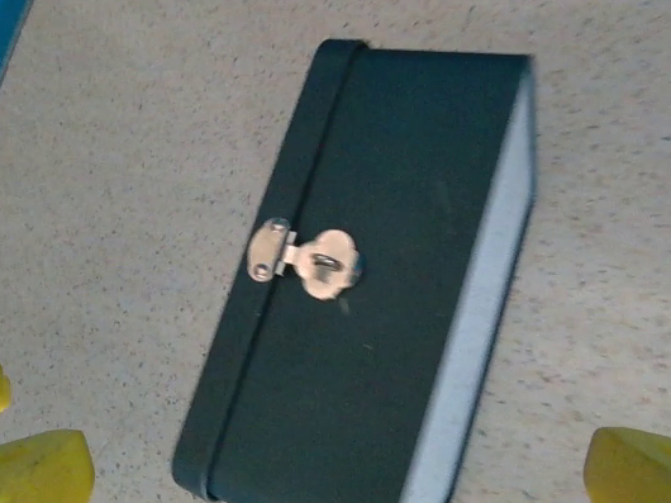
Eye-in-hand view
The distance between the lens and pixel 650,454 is 76 millimetres.
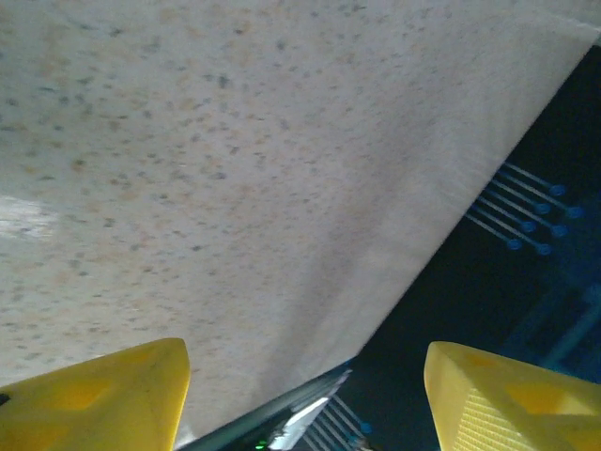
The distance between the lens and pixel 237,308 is 225 millimetres.
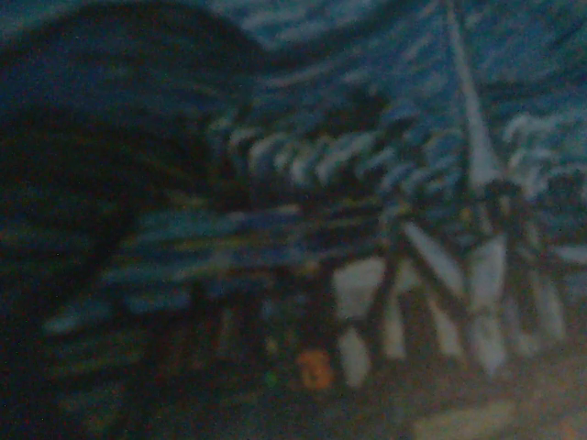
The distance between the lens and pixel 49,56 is 101 millimetres.
